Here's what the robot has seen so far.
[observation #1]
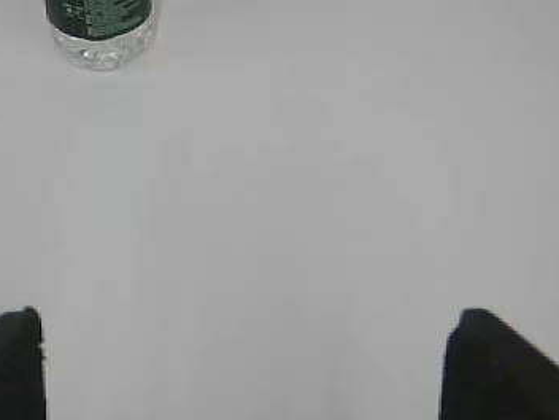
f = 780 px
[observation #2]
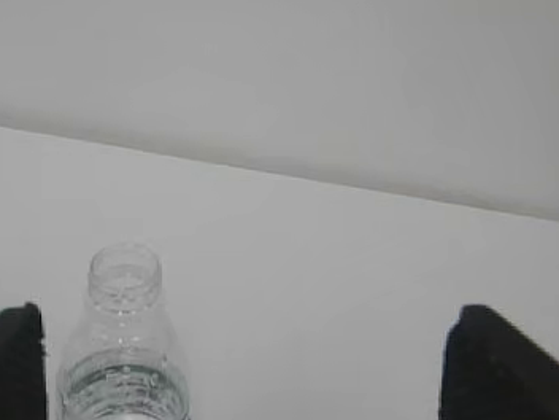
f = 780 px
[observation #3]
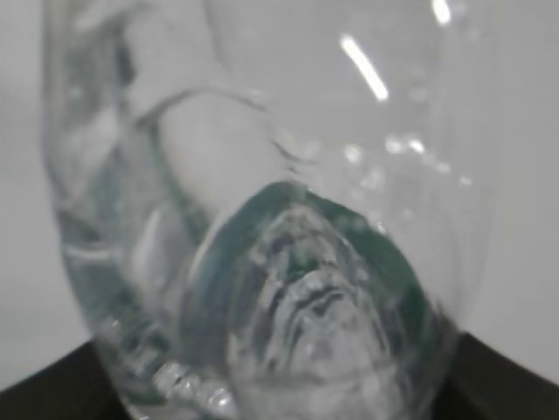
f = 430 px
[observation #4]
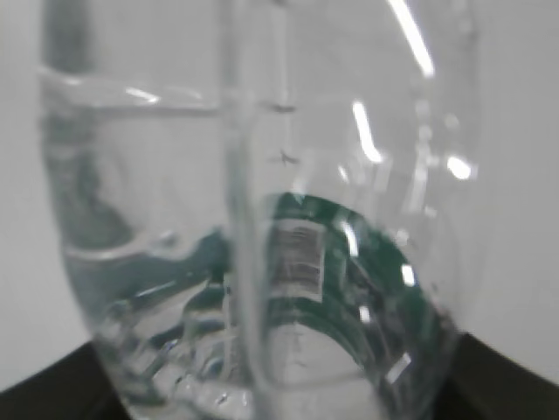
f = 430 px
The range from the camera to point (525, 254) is 275 mm.
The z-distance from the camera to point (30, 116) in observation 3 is 280 mm.
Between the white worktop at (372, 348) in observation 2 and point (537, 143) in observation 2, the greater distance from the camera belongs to point (537, 143) in observation 2.
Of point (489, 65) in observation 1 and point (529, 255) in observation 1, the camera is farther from point (489, 65) in observation 1.
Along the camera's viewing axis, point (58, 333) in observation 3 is 237 mm out.
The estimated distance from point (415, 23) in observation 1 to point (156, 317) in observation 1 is 258 mm.
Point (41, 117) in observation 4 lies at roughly 307 mm from the camera.
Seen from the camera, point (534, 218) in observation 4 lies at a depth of 271 mm.
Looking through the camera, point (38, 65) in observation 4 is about 305 mm away.
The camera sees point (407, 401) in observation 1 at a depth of 352 mm.
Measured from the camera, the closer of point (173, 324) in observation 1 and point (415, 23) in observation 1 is point (173, 324) in observation 1.
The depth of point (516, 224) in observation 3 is 363 mm.
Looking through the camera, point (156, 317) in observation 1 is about 365 mm away.
